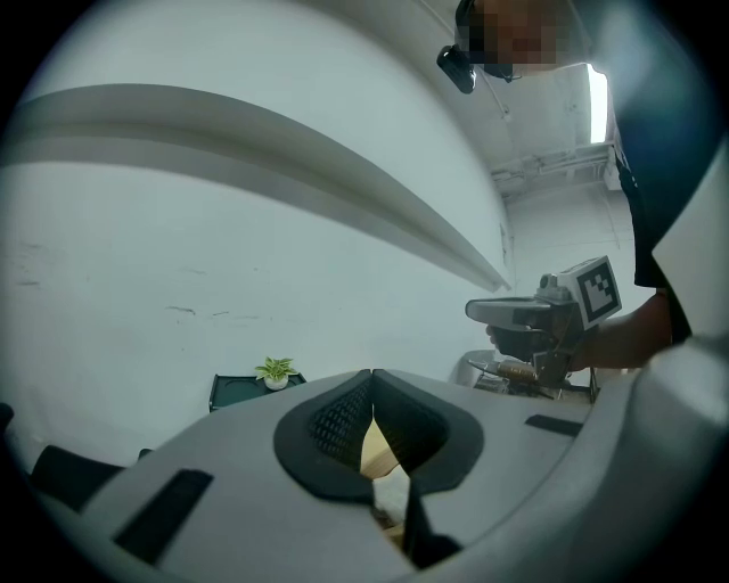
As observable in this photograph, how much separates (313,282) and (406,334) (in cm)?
50.6

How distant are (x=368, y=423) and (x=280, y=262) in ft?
1.529

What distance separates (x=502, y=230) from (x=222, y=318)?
2.895 meters

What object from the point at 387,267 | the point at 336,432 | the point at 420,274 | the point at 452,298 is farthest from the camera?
the point at 452,298

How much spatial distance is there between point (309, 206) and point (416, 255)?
1.879ft

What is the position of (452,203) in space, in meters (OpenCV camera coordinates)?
(0.469, -0.476, 0.831)

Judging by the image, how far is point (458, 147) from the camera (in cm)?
107.7

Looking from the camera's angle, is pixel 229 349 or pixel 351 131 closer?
pixel 229 349

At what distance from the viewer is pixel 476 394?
6.8 cm

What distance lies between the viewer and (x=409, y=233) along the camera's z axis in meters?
0.830

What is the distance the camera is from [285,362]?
39.3cm

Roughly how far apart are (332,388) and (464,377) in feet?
5.633

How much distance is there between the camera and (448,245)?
41.37 inches

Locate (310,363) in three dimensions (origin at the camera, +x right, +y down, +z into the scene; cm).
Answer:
(-18.0, 23.5, 50.3)

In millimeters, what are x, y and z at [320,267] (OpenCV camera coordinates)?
(-148, -72, 533)

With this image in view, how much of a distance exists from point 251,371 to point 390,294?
1.881ft

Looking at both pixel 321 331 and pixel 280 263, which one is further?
pixel 321 331

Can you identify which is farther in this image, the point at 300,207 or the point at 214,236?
the point at 300,207

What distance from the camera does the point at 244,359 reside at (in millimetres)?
384

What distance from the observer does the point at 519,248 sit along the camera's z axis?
2.315 m

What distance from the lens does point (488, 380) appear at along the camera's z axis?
1.530 metres

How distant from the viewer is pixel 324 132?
0.357 m

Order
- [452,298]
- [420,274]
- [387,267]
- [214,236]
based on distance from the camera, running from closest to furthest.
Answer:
[214,236] < [387,267] < [420,274] < [452,298]
